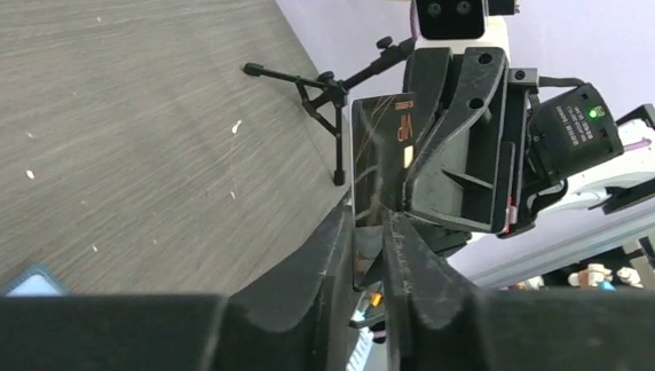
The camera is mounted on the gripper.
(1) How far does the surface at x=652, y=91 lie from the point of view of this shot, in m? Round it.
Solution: It's roughly 0.68 m from the lens.
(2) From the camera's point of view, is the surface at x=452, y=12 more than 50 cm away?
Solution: no
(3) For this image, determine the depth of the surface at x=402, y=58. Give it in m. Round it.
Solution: I'd say 0.61 m.
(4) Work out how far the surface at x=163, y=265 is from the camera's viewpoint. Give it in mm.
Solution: It's about 391 mm away.
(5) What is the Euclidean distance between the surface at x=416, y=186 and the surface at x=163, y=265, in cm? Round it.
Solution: About 26 cm, straight-line.
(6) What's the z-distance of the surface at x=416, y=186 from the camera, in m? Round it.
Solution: Around 0.20 m.
